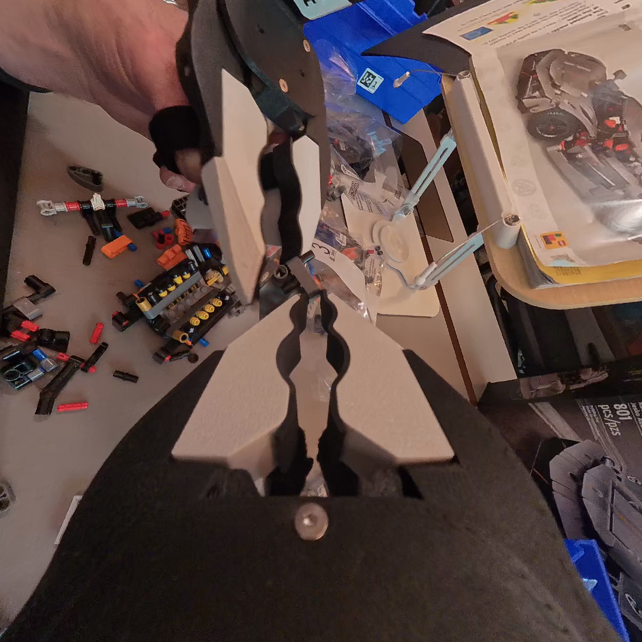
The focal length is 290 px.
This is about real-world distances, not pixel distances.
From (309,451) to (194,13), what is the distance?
0.970 ft

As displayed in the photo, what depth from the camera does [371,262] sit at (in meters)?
0.363

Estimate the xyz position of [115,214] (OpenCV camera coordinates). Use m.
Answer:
(-0.174, -0.089, 0.236)

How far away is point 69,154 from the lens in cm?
23.4

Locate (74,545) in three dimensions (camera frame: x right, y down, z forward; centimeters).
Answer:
(-4.3, 3.9, 4.8)

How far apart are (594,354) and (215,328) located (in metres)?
1.262

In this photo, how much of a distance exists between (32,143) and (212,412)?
11.79 inches

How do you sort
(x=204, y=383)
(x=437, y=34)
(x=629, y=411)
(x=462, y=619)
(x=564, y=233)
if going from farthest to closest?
(x=437, y=34)
(x=629, y=411)
(x=564, y=233)
(x=204, y=383)
(x=462, y=619)

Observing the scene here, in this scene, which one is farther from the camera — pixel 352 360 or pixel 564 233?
pixel 564 233

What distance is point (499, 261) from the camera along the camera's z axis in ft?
0.875

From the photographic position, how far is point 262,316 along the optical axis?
0.509 feet

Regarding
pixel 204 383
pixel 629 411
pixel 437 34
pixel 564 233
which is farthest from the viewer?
pixel 437 34

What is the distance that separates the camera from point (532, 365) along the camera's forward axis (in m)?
1.144

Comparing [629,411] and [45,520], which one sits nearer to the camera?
[45,520]

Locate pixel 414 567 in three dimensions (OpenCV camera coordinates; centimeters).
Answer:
(1.4, 3.8, 4.4)

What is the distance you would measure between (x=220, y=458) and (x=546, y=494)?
46.6cm

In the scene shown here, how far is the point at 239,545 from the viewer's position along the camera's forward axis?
0.150 ft

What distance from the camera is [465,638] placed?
0.126ft

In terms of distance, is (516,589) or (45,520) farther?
(45,520)

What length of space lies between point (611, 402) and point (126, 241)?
20.00 inches

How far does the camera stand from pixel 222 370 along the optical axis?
8.5 cm

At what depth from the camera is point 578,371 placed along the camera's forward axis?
0.383m

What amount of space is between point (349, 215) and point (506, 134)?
0.195m
